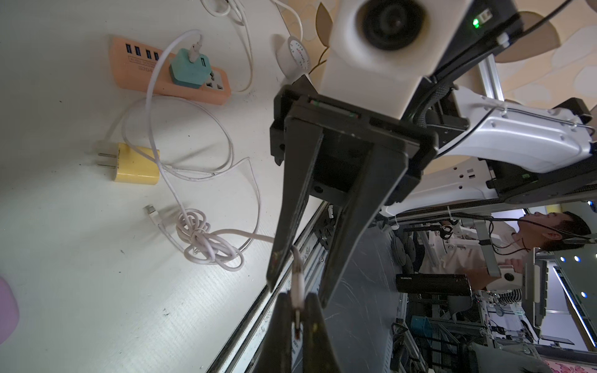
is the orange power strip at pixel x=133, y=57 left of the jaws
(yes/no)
Yes.
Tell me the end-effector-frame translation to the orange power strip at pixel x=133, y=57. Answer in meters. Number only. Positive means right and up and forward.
-0.209, 0.105, 0.245
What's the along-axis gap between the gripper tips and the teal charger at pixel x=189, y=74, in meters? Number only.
0.260
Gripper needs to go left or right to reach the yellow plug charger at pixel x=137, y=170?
left
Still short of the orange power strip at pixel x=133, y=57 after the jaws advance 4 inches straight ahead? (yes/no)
Yes.
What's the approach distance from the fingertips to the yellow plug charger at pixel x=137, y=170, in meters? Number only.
0.166
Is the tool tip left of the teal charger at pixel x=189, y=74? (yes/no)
No.
